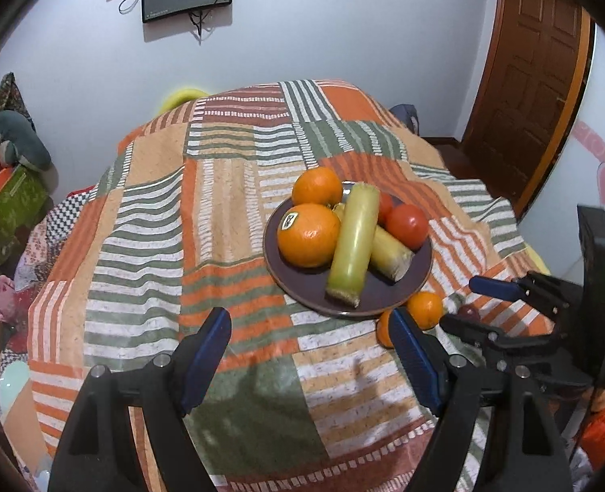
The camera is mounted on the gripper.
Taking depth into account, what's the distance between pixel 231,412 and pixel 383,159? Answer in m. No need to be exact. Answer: Approx. 0.44 metres
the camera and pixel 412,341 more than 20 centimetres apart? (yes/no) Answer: No
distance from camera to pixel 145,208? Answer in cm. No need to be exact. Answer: Approx. 31 centimetres
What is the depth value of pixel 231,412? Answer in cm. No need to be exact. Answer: Approx. 16 centimetres
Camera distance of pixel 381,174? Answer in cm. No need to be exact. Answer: Approx. 40 centimetres
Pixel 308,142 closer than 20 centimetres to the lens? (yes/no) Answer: No
